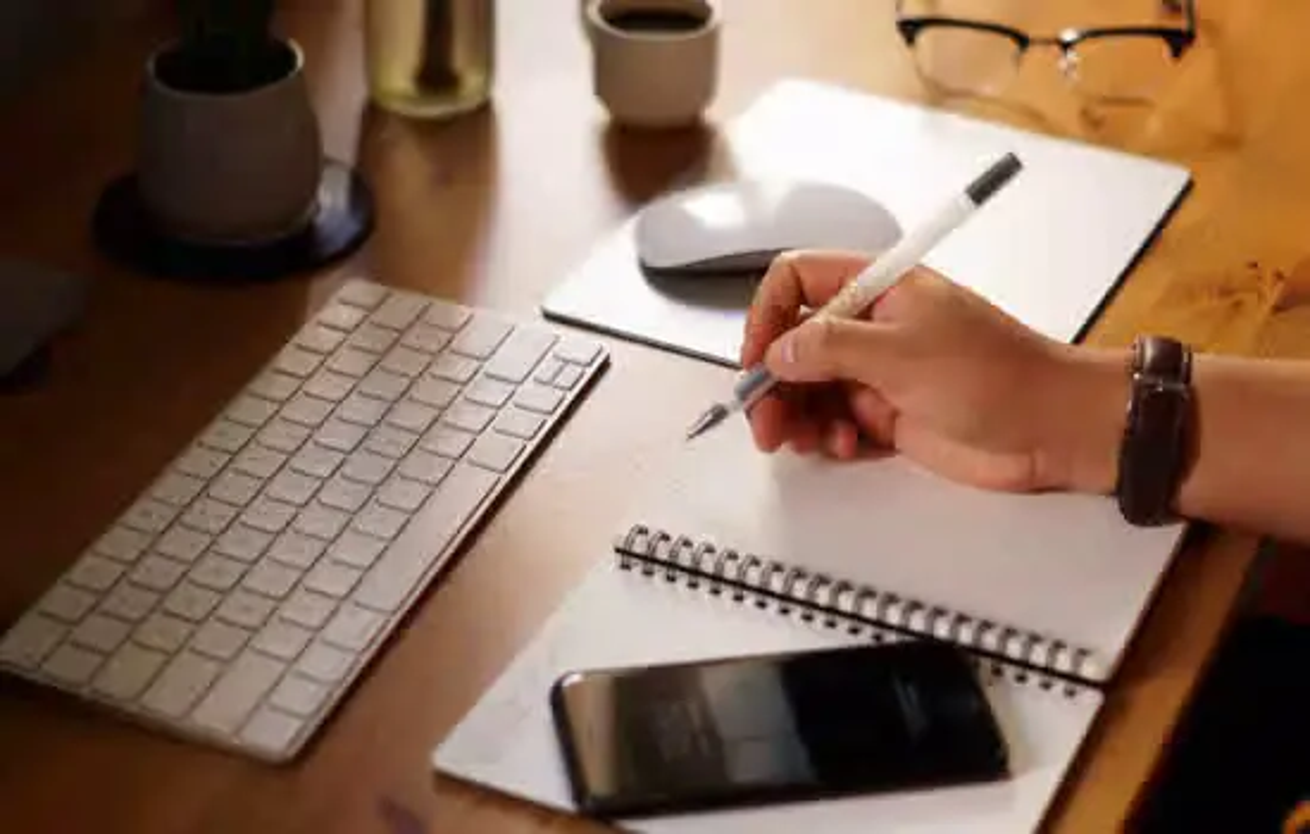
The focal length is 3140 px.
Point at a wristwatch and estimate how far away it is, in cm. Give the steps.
Position in the image: (1156, 430)
Endpoints: (1146, 525), (1165, 339)
Size in pixels = sqrt((1165 - 1146)^2 + (525 - 339)^2) = 187 px
Actual size ≈ 6.2 cm
Depth = focal length * actual size / size in pixels = 3140 * 6.2 / 187 = 104.1 cm
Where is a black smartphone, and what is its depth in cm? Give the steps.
Position in the image: (775, 727)
Endpoints: (560, 742), (994, 718)
Size in pixels = sqrt((994 - 560)^2 + (742 - 718)^2) = 435 px
Actual size ≈ 13.1 cm
Depth = focal length * actual size / size in pixels = 3140 * 13.1 / 435 = 94.6 cm
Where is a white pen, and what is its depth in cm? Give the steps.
Position in the image: (875, 282)
Endpoints: (689, 439), (1018, 158)
Size in pixels = sqrt((1018 - 689)^2 + (439 - 158)^2) = 433 px
Actual size ≈ 14.8 cm
Depth = focal length * actual size / size in pixels = 3140 * 14.8 / 433 = 107.3 cm
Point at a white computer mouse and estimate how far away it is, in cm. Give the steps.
Position in the image: (756, 225)
Endpoints: (634, 234), (889, 213)
Size in pixels = sqrt((889 - 634)^2 + (234 - 213)^2) = 256 px
Actual size ≈ 9.5 cm
Depth = focal length * actual size / size in pixels = 3140 * 9.5 / 256 = 116.5 cm
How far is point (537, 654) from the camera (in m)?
0.983
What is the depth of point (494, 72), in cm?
129.8
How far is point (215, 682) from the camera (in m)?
0.968
